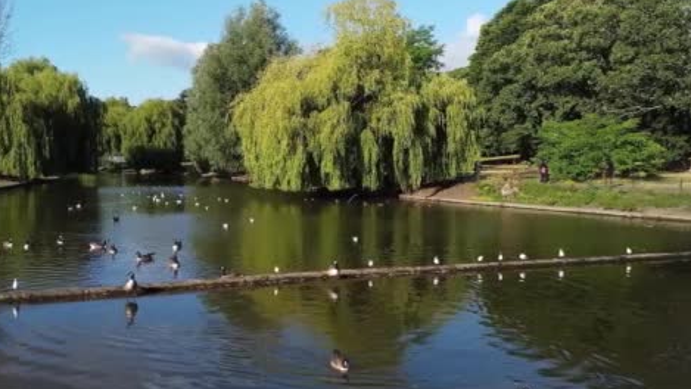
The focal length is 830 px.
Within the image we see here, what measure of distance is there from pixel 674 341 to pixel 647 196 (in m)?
26.3

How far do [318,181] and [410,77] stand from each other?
330 inches

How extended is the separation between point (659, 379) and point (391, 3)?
3916 centimetres

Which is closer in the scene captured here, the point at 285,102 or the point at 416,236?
the point at 416,236

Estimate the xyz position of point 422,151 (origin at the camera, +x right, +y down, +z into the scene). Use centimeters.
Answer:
(437, -249, 4785)

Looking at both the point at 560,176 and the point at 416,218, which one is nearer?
the point at 416,218

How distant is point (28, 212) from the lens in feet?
128

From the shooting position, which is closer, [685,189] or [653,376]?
[653,376]

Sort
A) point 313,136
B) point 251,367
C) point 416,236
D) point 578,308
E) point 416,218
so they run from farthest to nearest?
point 313,136, point 416,218, point 416,236, point 578,308, point 251,367

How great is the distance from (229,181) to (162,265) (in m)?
45.6

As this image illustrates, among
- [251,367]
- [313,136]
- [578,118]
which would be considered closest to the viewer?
[251,367]

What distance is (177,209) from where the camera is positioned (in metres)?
42.2

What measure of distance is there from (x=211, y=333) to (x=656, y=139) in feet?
150

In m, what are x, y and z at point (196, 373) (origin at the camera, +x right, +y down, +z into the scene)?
(-2.42, 2.91, 13.55)

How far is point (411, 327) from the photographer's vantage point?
56.0 feet

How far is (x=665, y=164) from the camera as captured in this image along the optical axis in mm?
59427

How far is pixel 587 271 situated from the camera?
24.2 metres

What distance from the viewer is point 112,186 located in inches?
2464

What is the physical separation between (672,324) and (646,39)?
39.2m

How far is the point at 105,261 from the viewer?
80.8 ft

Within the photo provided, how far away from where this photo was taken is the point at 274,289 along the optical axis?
20409 mm

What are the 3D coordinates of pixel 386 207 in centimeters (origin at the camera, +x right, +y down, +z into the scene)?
(215, 65, 4382)

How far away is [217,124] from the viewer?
66056 millimetres
